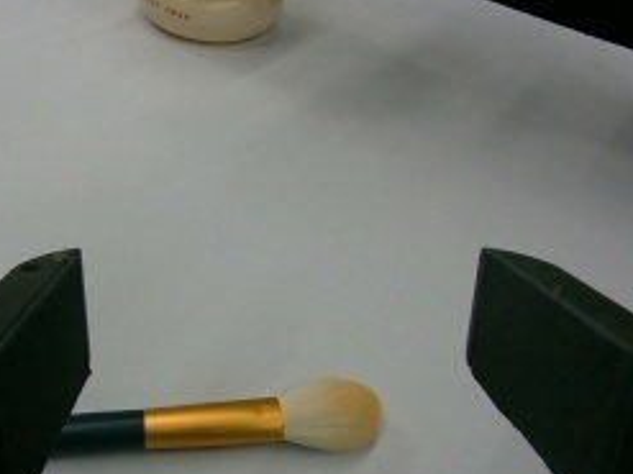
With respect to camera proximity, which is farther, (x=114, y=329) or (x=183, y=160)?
(x=183, y=160)

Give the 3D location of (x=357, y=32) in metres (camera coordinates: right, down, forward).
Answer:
(0.030, -0.156, 0.434)

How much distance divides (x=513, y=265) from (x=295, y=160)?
217mm

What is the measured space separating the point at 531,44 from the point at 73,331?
47.4cm

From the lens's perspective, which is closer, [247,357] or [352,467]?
[352,467]

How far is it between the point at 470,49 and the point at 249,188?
0.831 ft

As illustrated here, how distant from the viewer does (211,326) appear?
0.218m

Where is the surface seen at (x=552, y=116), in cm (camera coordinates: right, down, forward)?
(15.5, -8.1, 39.9)

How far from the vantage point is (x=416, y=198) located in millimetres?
305

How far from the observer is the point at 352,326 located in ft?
0.769

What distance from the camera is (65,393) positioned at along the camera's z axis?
0.084m

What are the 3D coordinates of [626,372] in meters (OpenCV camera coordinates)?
(0.038, 0.017, 0.075)

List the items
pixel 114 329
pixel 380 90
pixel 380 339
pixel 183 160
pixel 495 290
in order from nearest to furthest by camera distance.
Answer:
pixel 495 290 < pixel 114 329 < pixel 380 339 < pixel 183 160 < pixel 380 90

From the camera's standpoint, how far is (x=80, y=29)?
36.0 centimetres

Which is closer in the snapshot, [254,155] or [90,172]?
[90,172]

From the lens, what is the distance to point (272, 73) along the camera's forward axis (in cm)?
36.7

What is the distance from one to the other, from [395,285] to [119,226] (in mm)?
128

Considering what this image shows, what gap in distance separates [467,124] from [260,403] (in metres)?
0.250

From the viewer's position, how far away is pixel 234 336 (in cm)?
21.7

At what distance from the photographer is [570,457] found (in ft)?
0.277

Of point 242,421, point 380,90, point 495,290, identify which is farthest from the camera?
point 380,90

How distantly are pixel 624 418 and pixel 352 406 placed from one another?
0.125 m

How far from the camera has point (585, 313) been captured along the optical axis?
84 mm
